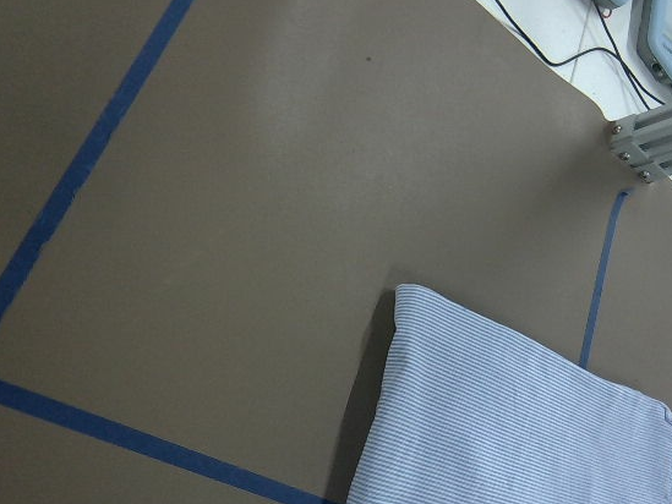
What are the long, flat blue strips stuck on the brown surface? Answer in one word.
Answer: Tape
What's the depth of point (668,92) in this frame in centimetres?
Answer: 79.4 centimeters
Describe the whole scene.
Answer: A brown surface is seen from above, marked with several blue lines. A pale, finely striped piece of fabric lies at the lower right. In the upper right corner there are dark cables, a metal bracket or frame piece, and part of some pale equipment on a white surface.
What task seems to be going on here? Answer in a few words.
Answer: Possibly handling or folding cloth
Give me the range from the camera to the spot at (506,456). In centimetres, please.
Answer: 40.6 centimeters
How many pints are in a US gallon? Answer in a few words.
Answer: Eight pints
